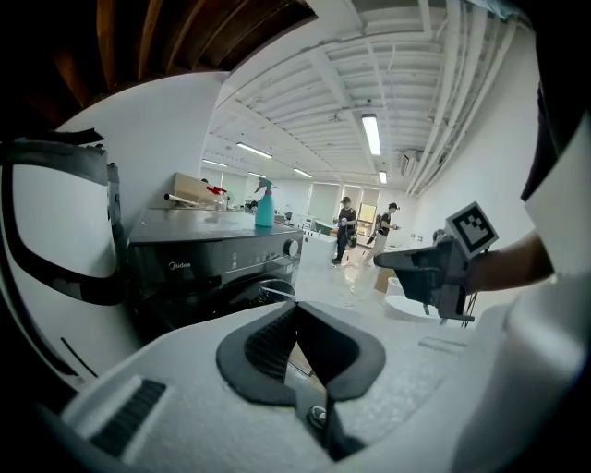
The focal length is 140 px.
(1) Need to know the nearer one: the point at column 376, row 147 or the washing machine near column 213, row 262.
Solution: the washing machine near column 213, row 262
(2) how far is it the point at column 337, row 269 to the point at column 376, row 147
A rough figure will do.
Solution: 2.6 m
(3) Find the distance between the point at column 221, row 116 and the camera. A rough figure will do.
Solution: 2.2 m
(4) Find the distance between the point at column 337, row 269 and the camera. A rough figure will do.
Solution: 3.0 m
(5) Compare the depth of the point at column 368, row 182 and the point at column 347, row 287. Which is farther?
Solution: the point at column 368, row 182
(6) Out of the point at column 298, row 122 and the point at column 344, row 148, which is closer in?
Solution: the point at column 298, row 122
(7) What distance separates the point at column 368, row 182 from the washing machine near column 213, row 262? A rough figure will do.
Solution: 5.3 m
